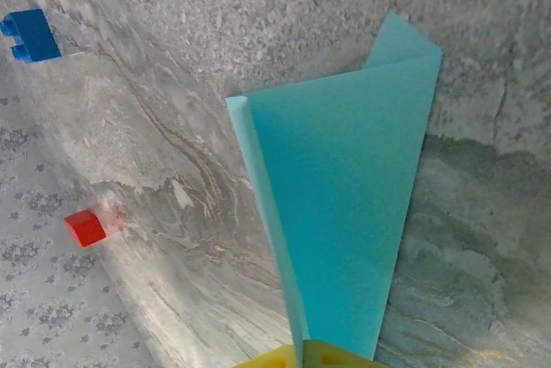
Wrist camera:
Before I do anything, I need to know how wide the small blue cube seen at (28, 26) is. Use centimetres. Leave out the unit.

2.7

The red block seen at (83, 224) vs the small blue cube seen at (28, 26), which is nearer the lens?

small blue cube

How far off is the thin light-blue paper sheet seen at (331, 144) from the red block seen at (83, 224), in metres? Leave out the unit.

0.463

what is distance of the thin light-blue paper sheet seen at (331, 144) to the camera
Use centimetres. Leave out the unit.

9.9

